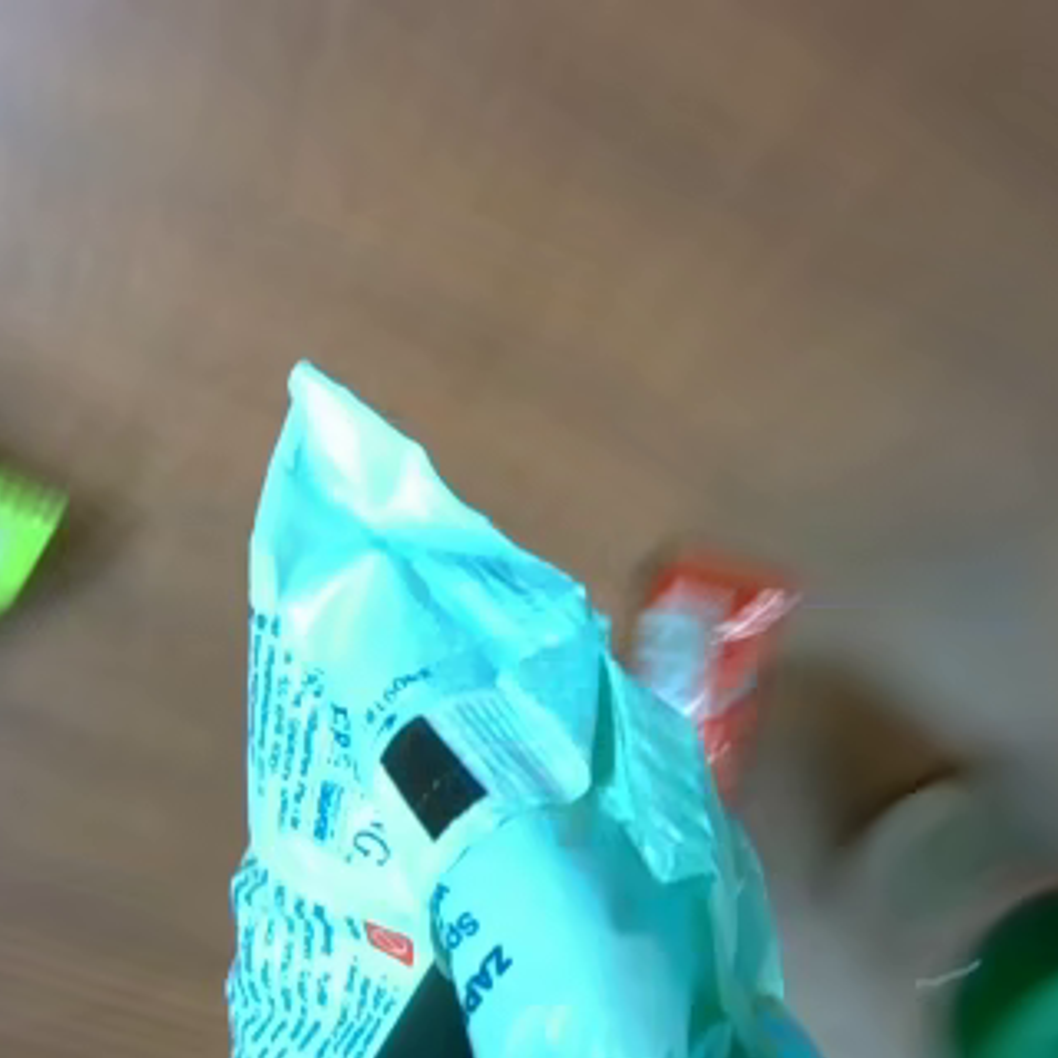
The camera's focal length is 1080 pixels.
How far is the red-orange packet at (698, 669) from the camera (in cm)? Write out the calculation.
Physical size ≈ 3.5 cm
Endpoints: (633, 648), (755, 688)
Apparent size = √((755 - 633)² + (688 - 648)²) = 128 px
Distance = focal length · physical size / apparent size = 1080 · 3.5 / 128 = 29.5 cm
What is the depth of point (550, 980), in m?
0.073
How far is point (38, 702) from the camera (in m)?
0.254
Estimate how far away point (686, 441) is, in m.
0.261
